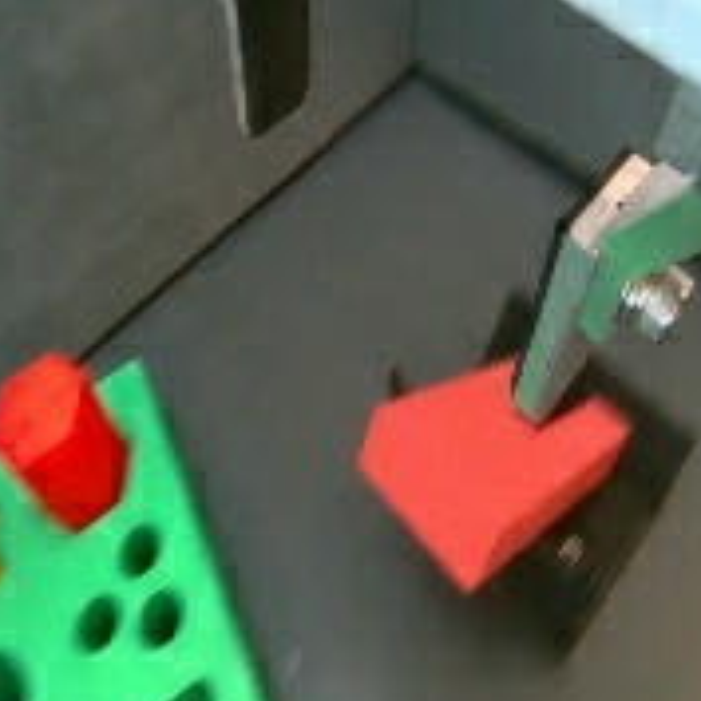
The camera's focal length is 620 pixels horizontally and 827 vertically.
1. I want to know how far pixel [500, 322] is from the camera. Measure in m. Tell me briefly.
Approximately 0.385 m.
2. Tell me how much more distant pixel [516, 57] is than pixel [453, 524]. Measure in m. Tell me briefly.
It's 0.250 m deeper.
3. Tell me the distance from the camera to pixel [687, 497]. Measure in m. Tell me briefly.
About 0.342 m from the camera.
